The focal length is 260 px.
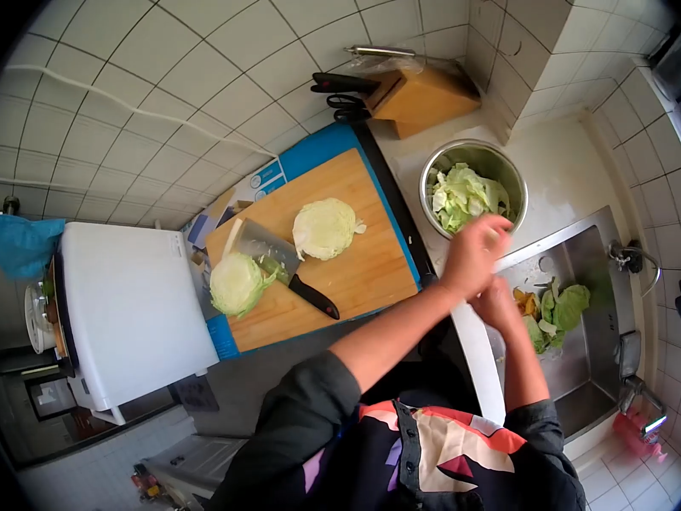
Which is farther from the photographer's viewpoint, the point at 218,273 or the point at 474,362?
the point at 218,273

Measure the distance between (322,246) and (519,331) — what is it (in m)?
0.355

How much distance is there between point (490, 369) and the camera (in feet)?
1.465

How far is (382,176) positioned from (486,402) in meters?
0.539

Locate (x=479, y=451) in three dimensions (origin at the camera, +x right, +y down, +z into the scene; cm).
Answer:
(15.8, 22.6, 20.6)

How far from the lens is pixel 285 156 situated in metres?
0.567

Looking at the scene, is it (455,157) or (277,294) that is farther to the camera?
(277,294)

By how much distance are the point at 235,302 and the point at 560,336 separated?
2.806 feet

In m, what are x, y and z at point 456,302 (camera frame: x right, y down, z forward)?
(0.132, 0.053, 0.276)

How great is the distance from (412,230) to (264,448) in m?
0.443

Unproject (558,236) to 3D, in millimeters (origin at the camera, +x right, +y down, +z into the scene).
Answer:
(453, -45, 404)

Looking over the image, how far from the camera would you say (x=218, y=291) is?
1.690 ft

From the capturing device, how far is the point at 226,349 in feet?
1.992

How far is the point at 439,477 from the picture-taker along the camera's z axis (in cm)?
18.5

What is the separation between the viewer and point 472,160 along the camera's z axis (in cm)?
46.9

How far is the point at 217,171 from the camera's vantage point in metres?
0.542

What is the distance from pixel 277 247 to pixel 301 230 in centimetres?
10.1

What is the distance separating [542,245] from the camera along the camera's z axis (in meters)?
0.421

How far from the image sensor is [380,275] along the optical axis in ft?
1.561

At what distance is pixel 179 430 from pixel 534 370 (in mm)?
2570

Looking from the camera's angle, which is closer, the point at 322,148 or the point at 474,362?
the point at 474,362
